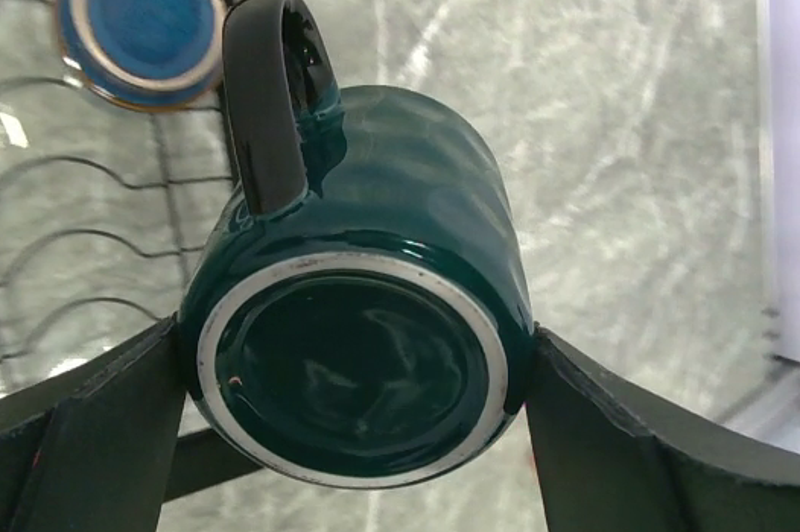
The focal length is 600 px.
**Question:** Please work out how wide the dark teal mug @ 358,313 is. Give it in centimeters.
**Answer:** 6.7 centimeters

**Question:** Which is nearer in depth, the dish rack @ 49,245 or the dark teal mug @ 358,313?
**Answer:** the dark teal mug

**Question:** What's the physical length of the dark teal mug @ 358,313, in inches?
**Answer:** 4.0 inches

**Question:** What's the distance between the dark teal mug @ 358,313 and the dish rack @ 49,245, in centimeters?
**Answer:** 24.0 centimeters

